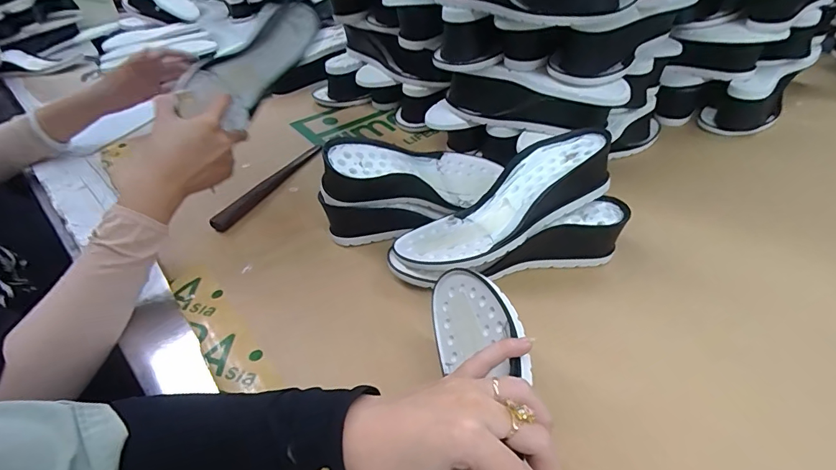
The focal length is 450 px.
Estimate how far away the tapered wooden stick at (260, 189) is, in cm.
62.7
